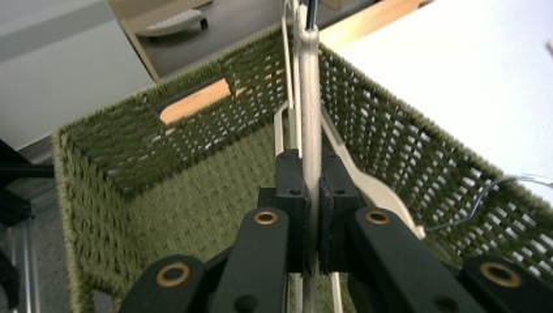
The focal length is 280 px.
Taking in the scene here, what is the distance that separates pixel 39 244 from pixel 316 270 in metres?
1.380

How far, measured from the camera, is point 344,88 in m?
0.270

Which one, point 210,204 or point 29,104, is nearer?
point 210,204

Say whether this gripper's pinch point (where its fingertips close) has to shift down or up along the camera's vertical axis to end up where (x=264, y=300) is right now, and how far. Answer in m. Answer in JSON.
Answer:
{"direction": "down", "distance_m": 0.017}

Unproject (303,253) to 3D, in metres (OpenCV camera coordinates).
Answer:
(0.008, 0.028, 0.082)

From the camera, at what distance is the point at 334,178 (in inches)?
3.42

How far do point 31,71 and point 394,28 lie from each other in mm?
1288

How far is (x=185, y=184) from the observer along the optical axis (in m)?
0.339

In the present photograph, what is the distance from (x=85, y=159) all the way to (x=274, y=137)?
0.205 m

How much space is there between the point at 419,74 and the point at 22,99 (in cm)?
140.5

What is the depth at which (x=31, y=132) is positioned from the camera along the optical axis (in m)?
1.203

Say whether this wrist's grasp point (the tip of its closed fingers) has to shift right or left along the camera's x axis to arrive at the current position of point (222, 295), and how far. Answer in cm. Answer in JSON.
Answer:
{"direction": "left", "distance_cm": 1.9}

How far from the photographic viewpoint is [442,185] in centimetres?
22.1

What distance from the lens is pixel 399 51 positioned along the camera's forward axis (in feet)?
1.453

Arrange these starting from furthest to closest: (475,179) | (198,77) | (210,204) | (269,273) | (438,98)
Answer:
(438,98)
(210,204)
(198,77)
(475,179)
(269,273)

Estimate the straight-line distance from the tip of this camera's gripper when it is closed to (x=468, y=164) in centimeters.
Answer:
14.2

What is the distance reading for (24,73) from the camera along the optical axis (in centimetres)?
106.5

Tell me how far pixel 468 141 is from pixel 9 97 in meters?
1.474

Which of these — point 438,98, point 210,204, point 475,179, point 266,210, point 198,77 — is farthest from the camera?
point 438,98

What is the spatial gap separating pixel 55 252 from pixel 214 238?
43.58 inches

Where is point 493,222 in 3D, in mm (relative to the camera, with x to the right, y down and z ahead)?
(152, 46, 197)

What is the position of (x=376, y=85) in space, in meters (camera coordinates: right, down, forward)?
(0.082, -0.058, 0.232)

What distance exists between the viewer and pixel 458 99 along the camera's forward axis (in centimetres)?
36.8

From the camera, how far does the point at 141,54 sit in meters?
1.265

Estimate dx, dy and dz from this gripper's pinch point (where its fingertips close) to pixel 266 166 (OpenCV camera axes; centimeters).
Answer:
(-2.2, 0.4, 22.6)

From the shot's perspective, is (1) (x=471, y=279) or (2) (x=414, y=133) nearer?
(1) (x=471, y=279)

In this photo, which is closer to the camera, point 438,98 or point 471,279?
point 471,279
